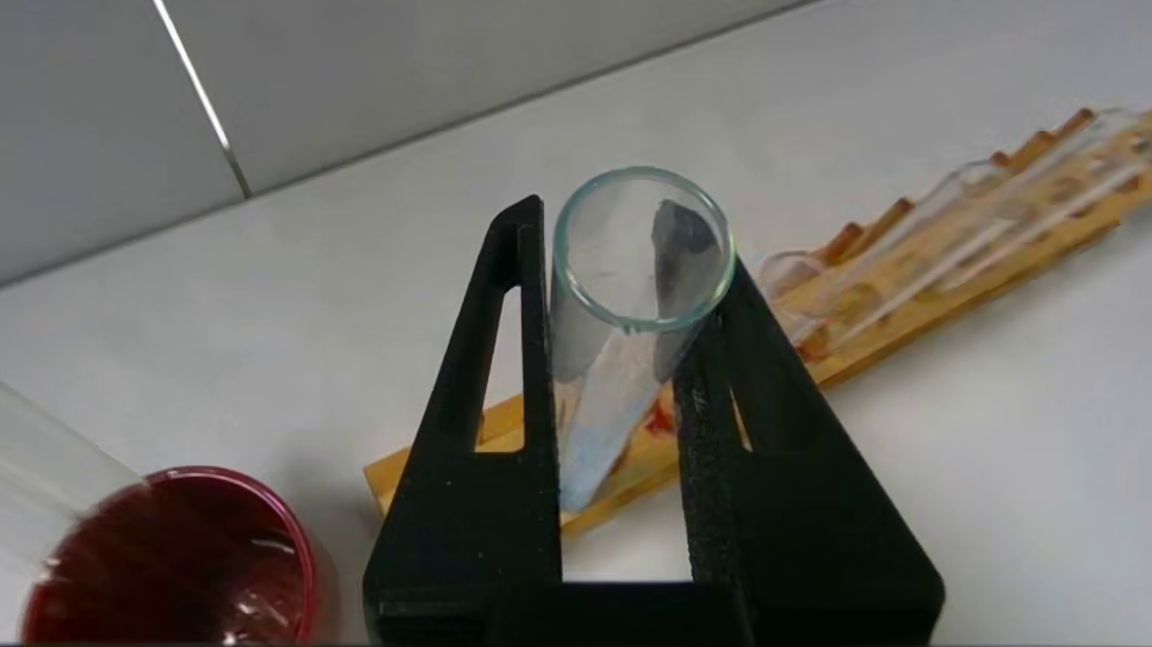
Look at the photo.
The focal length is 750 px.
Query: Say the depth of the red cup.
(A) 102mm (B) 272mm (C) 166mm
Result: B
